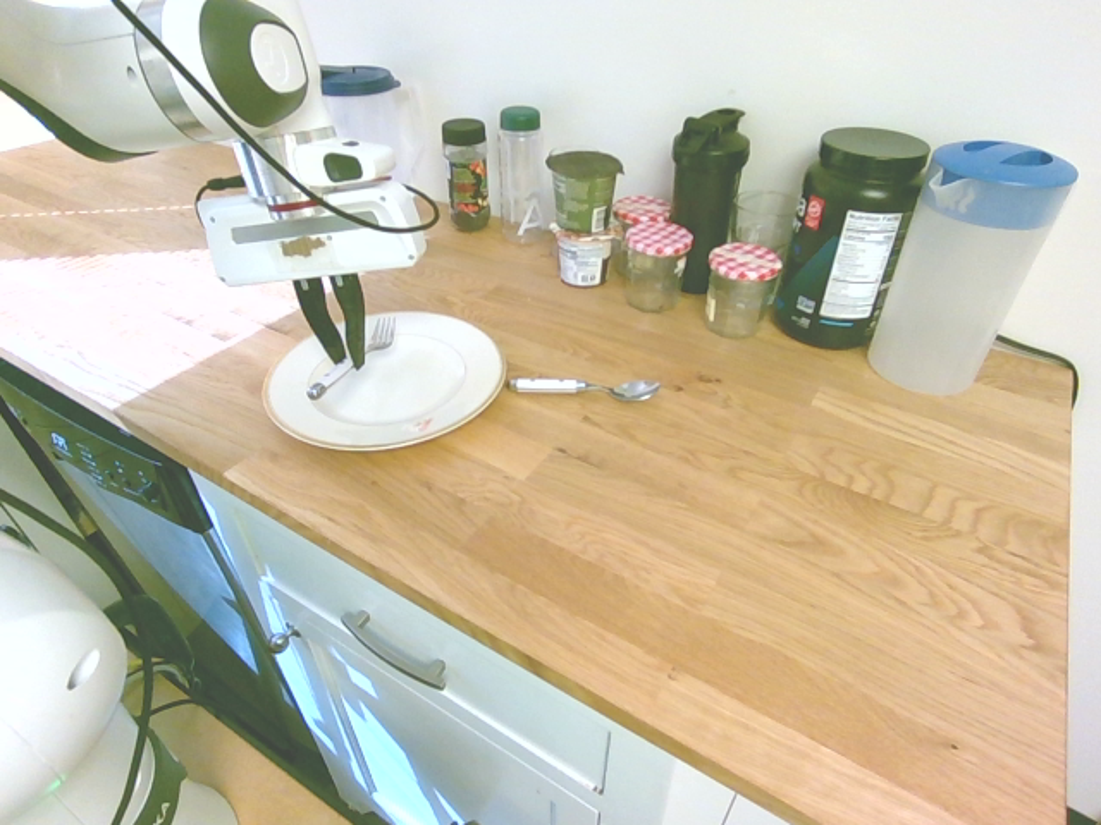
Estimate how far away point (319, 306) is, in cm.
64.8
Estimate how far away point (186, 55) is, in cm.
44.3
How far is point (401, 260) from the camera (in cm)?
61.2
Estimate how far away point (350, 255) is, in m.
0.61
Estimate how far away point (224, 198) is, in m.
0.62
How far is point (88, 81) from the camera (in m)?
0.46
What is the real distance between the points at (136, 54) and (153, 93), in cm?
2.4
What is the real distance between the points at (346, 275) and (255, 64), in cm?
20.3
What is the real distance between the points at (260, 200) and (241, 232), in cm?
3.9
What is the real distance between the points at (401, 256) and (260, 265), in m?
0.14
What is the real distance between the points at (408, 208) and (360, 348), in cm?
14.9
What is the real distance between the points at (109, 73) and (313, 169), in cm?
15.1
